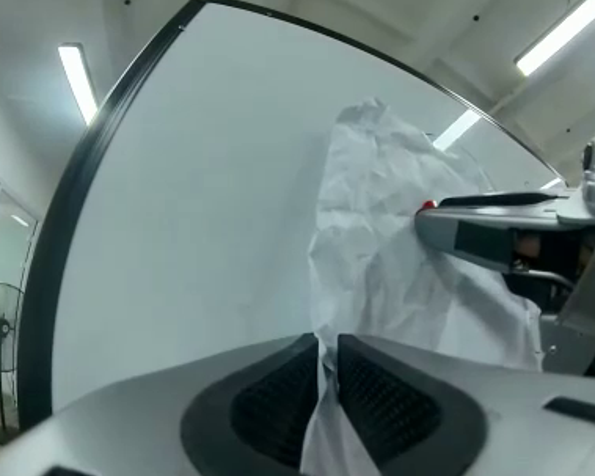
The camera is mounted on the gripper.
**Question:** Depth to the paper at (377, 227), please. (Unit: centimeters)
**Answer:** Around 15.0 centimeters.

**Question:** Check which of the spot at pixel (277, 123) and the spot at pixel (349, 253) is farther from the camera.
**Answer:** The spot at pixel (277, 123).

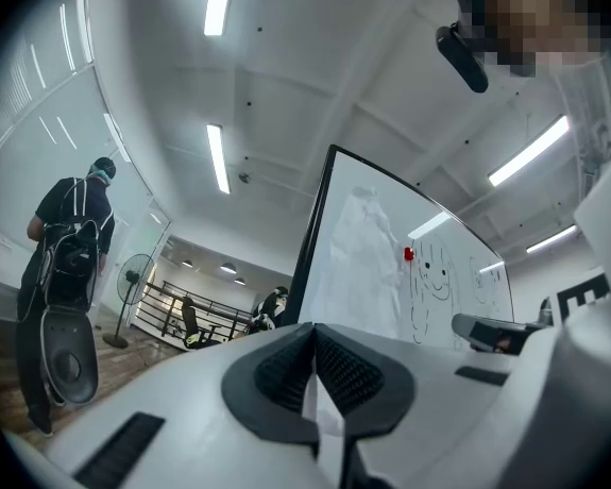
**Question:** Depth to the paper at (361, 250), please. (Unit: centimeters)
**Answer:** Around 28.4 centimeters.

**Question:** Check which of the spot at pixel (304, 163) and the spot at pixel (278, 207) is farther from the camera.
**Answer:** The spot at pixel (278, 207).

